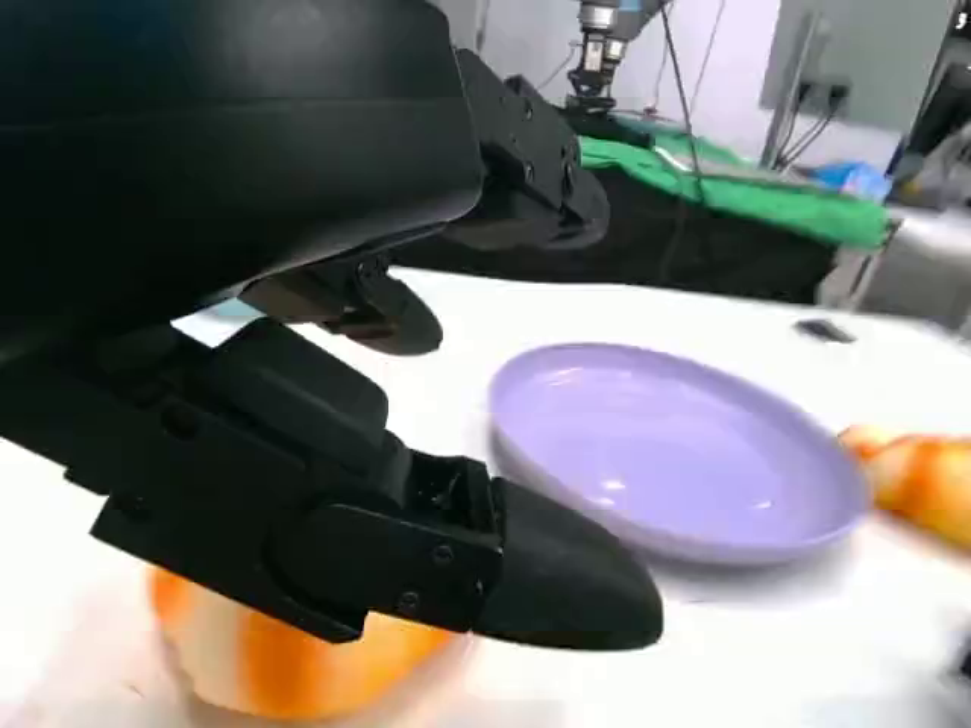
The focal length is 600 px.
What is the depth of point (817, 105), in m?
1.350
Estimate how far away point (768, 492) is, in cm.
31.7
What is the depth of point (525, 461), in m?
0.284
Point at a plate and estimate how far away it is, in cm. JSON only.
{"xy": [700, 466], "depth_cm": 33.4}
